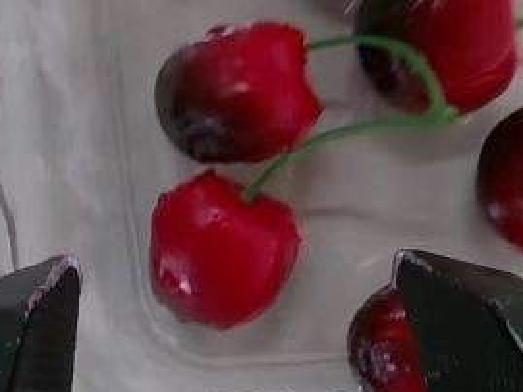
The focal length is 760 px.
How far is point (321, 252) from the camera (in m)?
0.161
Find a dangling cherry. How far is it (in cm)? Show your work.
Location: (224, 250)
Edge pixels: (152, 222), (283, 283)
Apparent size = √((283 - 152)² + (283 - 222)²) = 145 px
Physical size ≈ 2.8 cm
Distance = focal length · physical size / apparent size = 760 · 2.8 / 145 = 14.7 cm
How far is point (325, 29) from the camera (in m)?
0.155
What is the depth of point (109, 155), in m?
0.163
